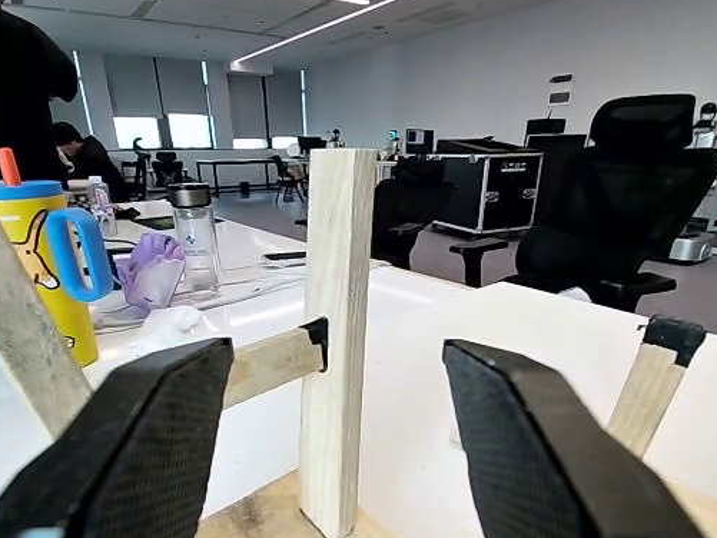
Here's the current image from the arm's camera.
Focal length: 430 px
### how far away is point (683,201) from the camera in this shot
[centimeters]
136.0 centimeters

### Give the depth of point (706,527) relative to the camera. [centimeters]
26.7 centimeters

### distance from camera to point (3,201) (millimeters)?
428 millimeters

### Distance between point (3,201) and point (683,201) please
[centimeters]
160.7 centimeters

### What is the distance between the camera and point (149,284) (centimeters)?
64.4 centimeters

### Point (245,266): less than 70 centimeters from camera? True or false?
false

